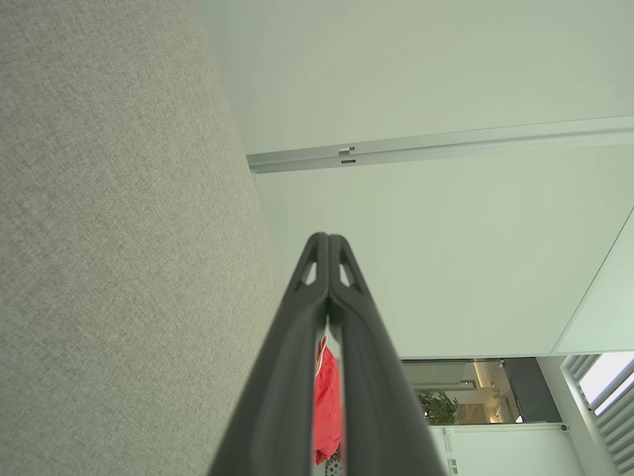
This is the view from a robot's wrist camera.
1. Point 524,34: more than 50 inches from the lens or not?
nope
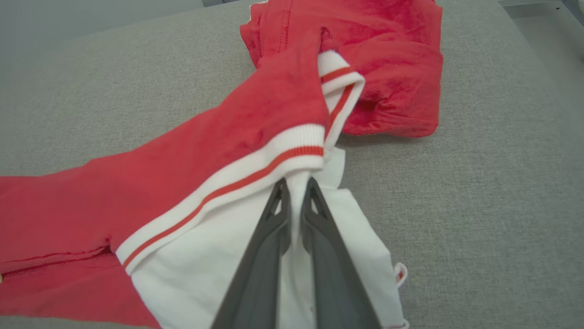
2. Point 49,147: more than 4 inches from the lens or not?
yep
